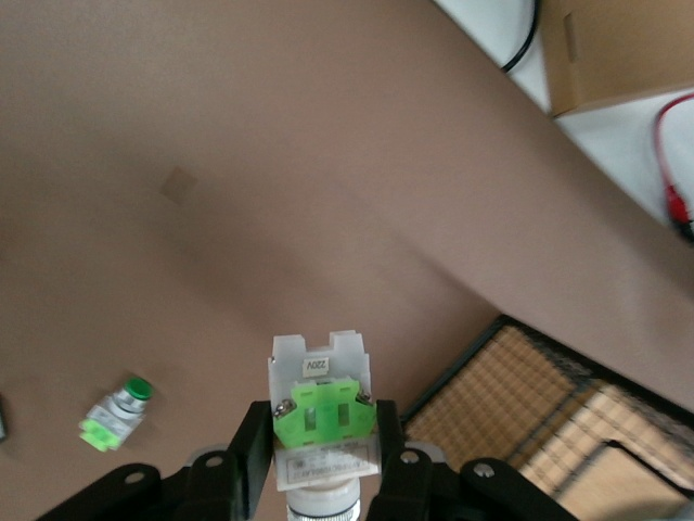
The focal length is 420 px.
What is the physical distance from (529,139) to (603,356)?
238mm

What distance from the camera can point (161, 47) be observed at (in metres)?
0.372

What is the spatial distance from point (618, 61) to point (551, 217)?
14.6 cm

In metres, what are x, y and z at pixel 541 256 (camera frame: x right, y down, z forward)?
(0.191, -0.008, 0.419)

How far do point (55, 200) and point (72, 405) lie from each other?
19.8cm

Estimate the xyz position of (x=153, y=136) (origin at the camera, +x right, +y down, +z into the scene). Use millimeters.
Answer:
(-179, -117, 380)

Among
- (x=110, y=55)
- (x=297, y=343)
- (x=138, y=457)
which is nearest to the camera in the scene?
(x=297, y=343)

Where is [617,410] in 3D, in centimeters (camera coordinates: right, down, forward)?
(16.7, 9.1, 26.0)

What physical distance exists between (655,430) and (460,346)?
0.646 feet

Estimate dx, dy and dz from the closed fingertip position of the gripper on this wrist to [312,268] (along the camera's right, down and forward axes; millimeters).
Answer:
(-26, -59, 241)

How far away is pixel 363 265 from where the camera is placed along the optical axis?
408mm

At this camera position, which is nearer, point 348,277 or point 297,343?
point 297,343

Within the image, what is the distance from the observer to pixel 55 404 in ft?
1.327

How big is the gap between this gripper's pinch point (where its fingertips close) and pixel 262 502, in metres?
0.332

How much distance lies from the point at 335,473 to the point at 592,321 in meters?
0.376

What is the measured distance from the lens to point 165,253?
0.394 metres

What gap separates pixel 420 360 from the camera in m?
0.424

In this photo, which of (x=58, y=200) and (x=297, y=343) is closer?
(x=297, y=343)

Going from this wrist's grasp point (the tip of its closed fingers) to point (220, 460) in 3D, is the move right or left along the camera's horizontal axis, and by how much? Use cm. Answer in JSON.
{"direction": "left", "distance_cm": 2.5}

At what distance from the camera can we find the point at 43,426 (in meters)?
0.406

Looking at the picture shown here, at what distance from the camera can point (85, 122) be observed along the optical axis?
0.375m

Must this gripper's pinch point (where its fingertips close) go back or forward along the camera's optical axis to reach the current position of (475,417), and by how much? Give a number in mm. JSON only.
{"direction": "forward", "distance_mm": 187}

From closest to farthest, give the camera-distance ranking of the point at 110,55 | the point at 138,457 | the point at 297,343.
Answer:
the point at 297,343 < the point at 110,55 < the point at 138,457

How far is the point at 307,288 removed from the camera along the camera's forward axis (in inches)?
16.04

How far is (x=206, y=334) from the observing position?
1.332 feet

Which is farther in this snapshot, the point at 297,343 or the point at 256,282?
the point at 256,282

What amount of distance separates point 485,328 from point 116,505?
38.0cm
